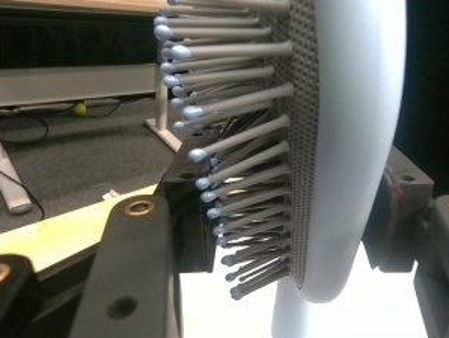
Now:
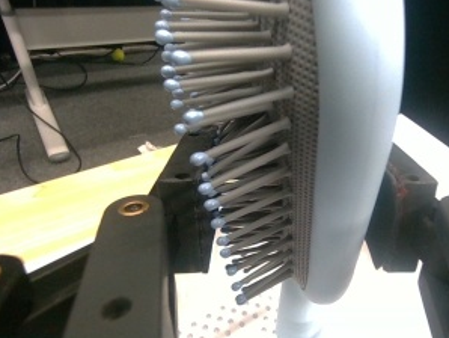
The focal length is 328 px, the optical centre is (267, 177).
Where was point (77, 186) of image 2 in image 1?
[72, 222]
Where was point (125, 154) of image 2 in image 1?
[89, 202]
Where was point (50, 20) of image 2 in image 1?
[15, 79]
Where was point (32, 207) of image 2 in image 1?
[37, 239]
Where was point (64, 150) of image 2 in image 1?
[25, 202]
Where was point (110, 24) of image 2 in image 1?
[75, 82]
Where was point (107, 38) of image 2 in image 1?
[71, 94]
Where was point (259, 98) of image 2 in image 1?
moved
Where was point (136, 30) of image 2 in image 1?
[99, 87]
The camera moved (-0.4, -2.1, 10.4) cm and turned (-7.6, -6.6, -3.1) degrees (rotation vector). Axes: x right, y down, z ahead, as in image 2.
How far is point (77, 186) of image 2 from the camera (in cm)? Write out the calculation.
Match in image 1: (72, 222)
Lens distortion: small
With the camera's turn undone = (72, 222) rotated by (7.6, 6.6, 3.1) degrees = (120, 168)
Shift in x = 120 - 77 = 43 px
Pixels from centre = 120 - 267 = -147 px
Depth = (focal length * move right - pixels from centre * move ahead) / shift = (328 * (-0.4) - (-147) * 10.4) / 43 = (-131.2 - (-1528.8)) / 43 = 1397.6 / 43 = 32.5 cm
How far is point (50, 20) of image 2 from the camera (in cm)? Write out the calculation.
Match in image 1: (15, 79)
Lens distortion: small
With the camera's turn undone = (15, 79) rotated by (7.6, 6.6, 3.1) degrees = (66, 27)
Shift in x = 66 - 50 = 16 px
Pixels from centre = 66 - 267 = -201 px
Depth = (focal length * move right - pixels from centre * move ahead) / shift = (328 * (-0.4) - (-201) * 10.4) / 16 = (-131.2 - (-2090.4)) / 16 = 1959.2 / 16 = 122.5 cm
